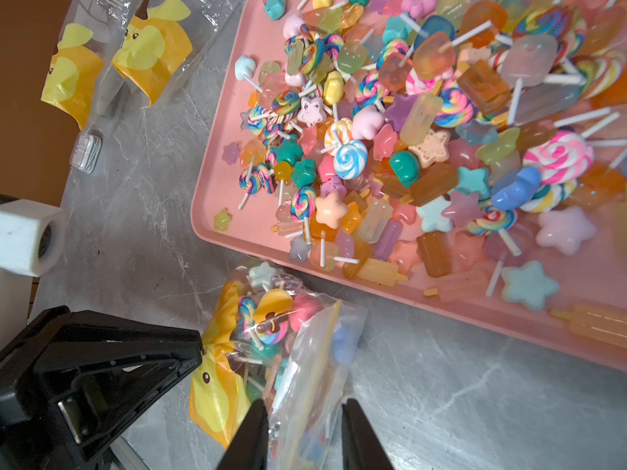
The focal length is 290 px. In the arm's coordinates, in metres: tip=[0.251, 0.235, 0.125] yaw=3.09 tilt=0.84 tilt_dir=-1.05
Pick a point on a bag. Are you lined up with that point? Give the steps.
Bag: pixel (262, 320)
Going straight down, the gripper lands at: (396, 367)
Offset right in the picture ≈ -0.073 m
Offset up in the picture ≈ 0.028 m
Picture right, in the arm's axes = (cos(yaw), sin(yaw)) = (cos(3.09), sin(3.09)) = (-0.999, 0.052)
Picture up, in the arm's axes = (-sin(yaw), cos(yaw)) = (-0.052, -0.999)
Move = offset right × picture right + offset up × picture up = -0.073 × (-0.999, 0.052) + 0.028 × (-0.052, -0.999) = (0.071, -0.032) m
Goal = tip + move = (0.251, 0.235) + (0.071, -0.032) = (0.322, 0.203) m
Distance to move = √(0.071² + (-0.032)²) = 0.078 m
Lined up (within 0.02 m)? 0.078 ≥ 0.02, so no
